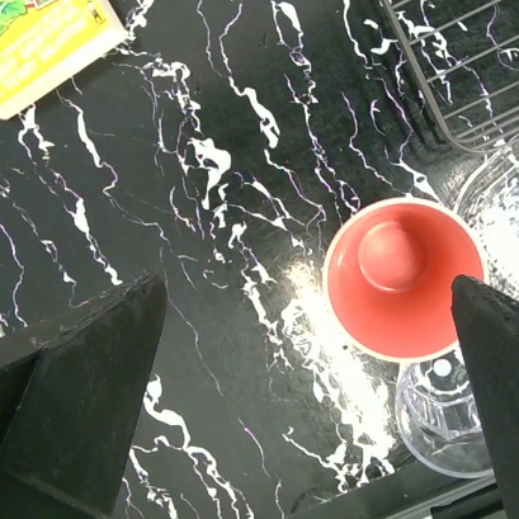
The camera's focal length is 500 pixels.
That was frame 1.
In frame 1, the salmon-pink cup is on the right.
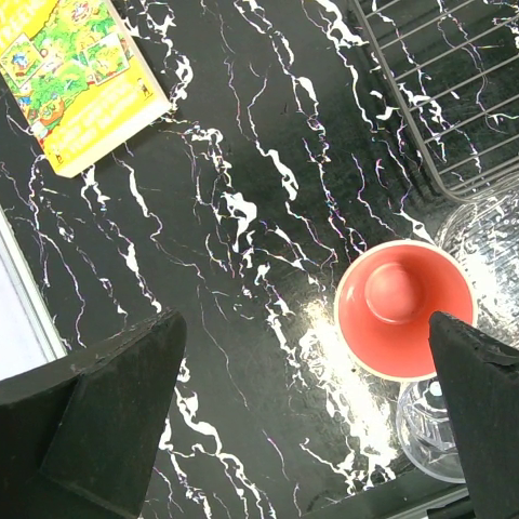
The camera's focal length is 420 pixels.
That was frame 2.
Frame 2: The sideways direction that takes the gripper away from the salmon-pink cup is left.
